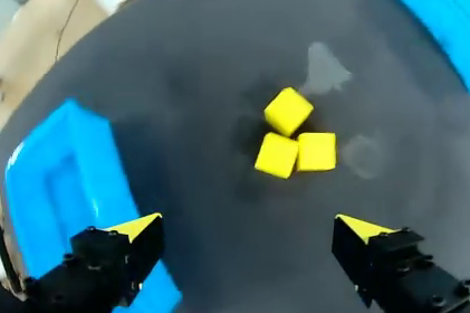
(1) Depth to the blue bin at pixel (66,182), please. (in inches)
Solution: Roughly 9.3 in
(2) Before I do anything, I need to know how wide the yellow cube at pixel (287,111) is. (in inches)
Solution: Roughly 1.5 in
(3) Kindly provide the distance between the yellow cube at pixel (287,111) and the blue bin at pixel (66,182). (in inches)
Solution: Roughly 11.3 in
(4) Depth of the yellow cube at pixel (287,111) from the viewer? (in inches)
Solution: Roughly 8.0 in
